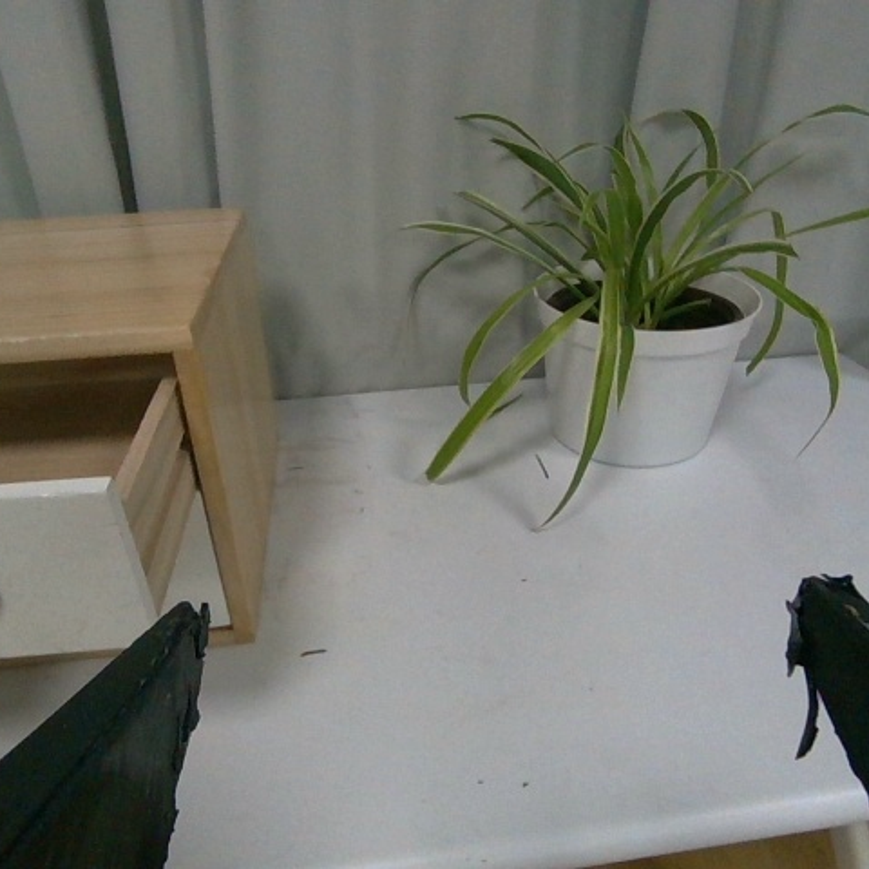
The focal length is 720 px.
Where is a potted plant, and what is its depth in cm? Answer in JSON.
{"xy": [630, 254], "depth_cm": 56.7}
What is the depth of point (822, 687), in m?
0.094
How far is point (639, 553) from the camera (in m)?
0.515
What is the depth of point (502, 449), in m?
0.639
